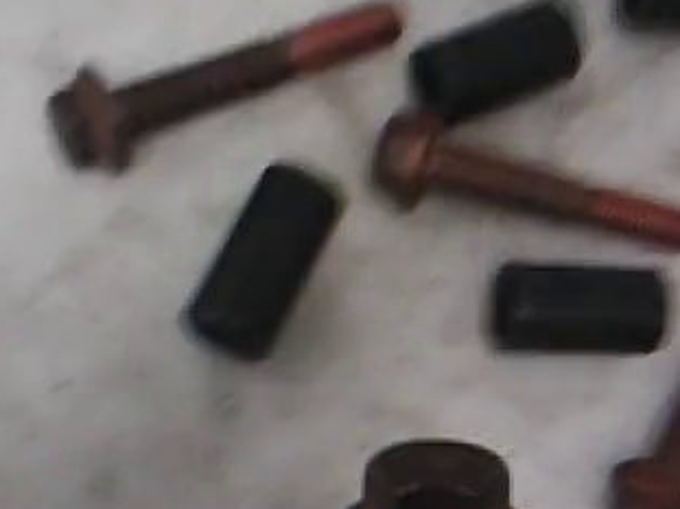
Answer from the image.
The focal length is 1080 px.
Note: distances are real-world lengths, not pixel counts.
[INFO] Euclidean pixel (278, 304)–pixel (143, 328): 27 millimeters
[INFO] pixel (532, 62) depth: 230 millimeters
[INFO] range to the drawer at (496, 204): not found
